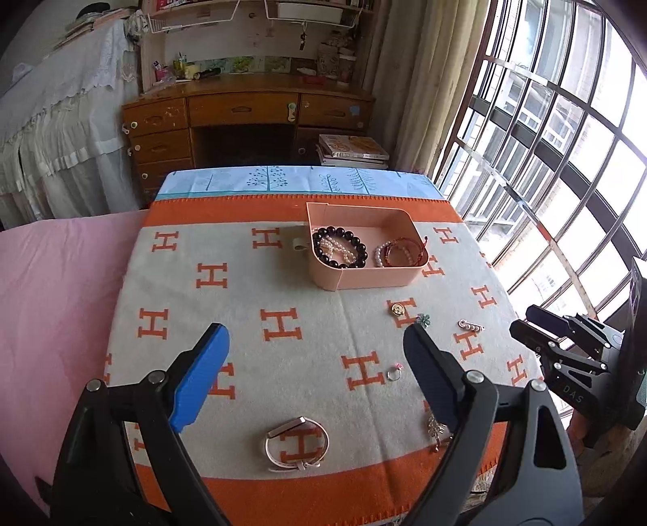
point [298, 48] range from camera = 114.2cm
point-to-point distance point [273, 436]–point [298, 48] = 172.8cm
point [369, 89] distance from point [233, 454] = 139.9cm
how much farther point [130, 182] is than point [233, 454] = 87.4cm
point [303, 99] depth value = 94.2cm
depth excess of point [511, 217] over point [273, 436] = 133.2cm
